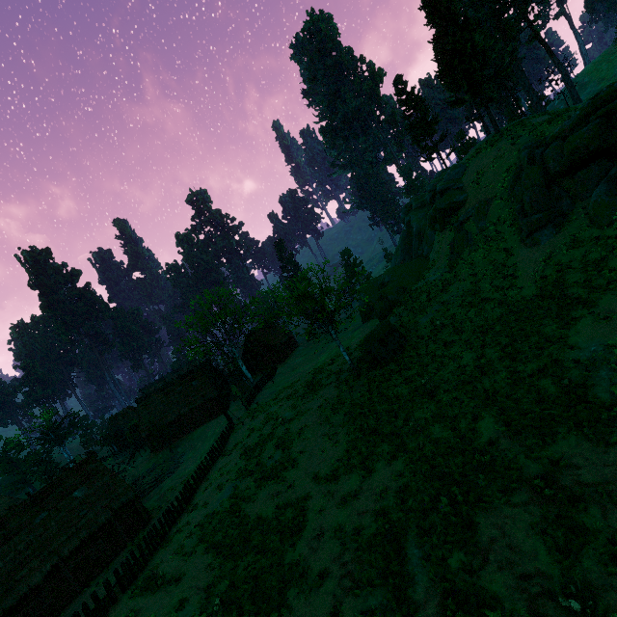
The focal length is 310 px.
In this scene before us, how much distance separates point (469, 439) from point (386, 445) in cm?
490

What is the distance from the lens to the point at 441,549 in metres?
10.2

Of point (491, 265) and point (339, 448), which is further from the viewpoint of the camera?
point (491, 265)

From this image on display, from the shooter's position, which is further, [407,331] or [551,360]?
[407,331]

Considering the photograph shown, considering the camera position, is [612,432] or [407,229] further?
[407,229]

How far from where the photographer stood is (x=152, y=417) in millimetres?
43125

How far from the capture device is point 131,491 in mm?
28375

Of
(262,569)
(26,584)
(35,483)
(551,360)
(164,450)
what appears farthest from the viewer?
(35,483)

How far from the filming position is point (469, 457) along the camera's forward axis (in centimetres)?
1255

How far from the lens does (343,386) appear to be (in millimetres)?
26625

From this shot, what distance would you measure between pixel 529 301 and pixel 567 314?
2950 mm

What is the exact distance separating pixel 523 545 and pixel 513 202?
22954 mm

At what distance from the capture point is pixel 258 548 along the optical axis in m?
15.9

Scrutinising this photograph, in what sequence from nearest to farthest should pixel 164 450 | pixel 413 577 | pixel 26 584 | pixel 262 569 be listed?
1. pixel 413 577
2. pixel 262 569
3. pixel 26 584
4. pixel 164 450

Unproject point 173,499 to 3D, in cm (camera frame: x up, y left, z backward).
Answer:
(-1849, 1309, -2981)

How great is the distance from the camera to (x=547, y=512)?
30.8ft

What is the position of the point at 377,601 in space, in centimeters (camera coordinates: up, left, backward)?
(-977, -230, -1030)

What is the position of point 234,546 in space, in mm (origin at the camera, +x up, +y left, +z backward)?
(-13083, 4060, -16984)

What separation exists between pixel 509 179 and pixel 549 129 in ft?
13.3

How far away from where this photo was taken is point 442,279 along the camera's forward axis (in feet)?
96.4

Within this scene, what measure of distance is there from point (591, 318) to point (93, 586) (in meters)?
37.0

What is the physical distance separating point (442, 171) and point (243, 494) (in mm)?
39006

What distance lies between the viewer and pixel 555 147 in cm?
2042
